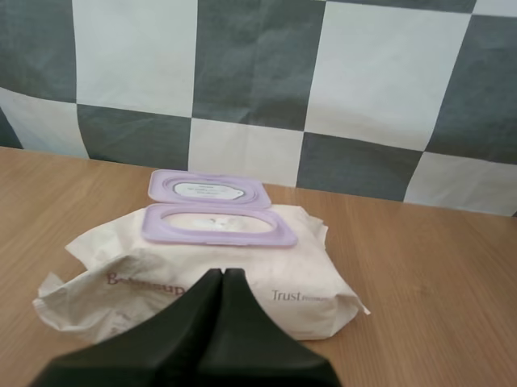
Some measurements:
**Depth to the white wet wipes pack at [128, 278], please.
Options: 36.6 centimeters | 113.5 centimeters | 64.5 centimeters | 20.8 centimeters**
20.8 centimeters

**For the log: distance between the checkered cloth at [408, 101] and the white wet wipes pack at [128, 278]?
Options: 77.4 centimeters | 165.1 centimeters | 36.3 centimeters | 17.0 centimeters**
36.3 centimeters

